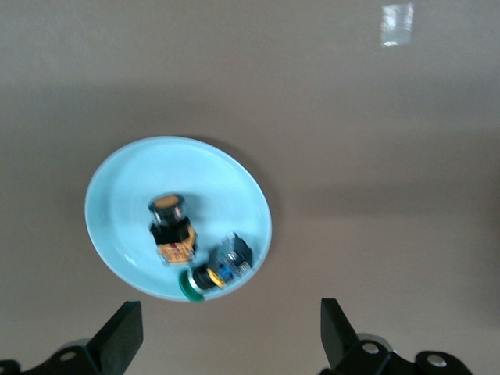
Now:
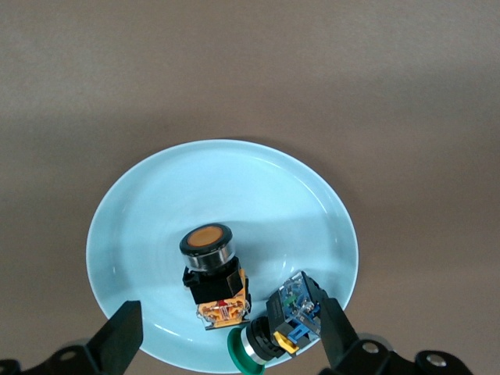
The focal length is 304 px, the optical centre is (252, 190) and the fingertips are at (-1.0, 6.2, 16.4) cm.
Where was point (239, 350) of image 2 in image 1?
[186, 284]
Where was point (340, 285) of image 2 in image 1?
[260, 245]
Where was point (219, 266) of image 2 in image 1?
[174, 222]
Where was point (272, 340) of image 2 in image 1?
[206, 275]
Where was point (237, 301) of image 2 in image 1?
[185, 247]
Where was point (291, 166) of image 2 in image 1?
[227, 161]
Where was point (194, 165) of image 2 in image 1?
[163, 151]
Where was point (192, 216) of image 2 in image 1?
[159, 185]
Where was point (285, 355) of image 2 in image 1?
[216, 288]
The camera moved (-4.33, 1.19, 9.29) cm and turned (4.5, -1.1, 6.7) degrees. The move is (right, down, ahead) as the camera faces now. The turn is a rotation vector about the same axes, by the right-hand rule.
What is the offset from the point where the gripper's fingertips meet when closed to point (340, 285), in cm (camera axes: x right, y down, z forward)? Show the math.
In image 1: (260, 245)
Lens distortion: small
Without the rotation = (260, 245) rotated by (-4.5, 1.1, -6.7) degrees = (274, 268)
Parallax in x = 274 - 340 = -66 px
Pixels from centre = 274 - 252 = 22 px
Depth = (focal length * move right - pixels from centre * move ahead) / parallax = (304 * (-4.33) - 22 * 9.29) / (-66) = (-1316.32 - 204.38) / (-66) = -1520.7 / (-66) = 23.0 cm
Right of the camera = (x - centre x) * depth / focal length = (340 - 252) * 23.0 / 304 = 6.7 cm
Down from the camera = (y - centre y) * depth / focal length = (285 - 190) * 23.0 / 304 = 7.2 cm
Offset = (right, down, depth) - fingertips = (6.7, 7.2, 23.0) - (-1.0, 6.2, 16.4) = (7.7, 1.0, 6.6) cm
Would the fingertips close on that exact spot? no
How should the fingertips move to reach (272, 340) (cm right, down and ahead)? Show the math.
In image 1: (206, 275)
Lens distortion: small
Without the rotation = (206, 275) rotated by (-4.5, 1.1, -6.7) degrees = (223, 306)
Parallax in x = 223 - 272 = -49 px
Pixels from centre = 223 - 252 = -29 px
Depth = (focal length * move right - pixels from centre * move ahead) / parallax = (304 * (-4.33) - (-29) * 9.29) / (-49) = (-1316.32 - (-269.41)) / (-49) = -1046.91 / (-49) = 21.4 cm
Right of the camera = (x - centre x) * depth / focal length = (272 - 252) * 21.4 / 304 = 1.4 cm
Down from the camera = (y - centre y) * depth / focal length = (340 - 190) * 21.4 / 304 = 10.6 cm
Offset = (right, down, depth) - fingertips = (1.4, 10.6, 21.4) - (-1.0, 6.2, 16.4) = (2.4, 4.4, 5.0) cm
Would the fingertips close on that exact spot? no
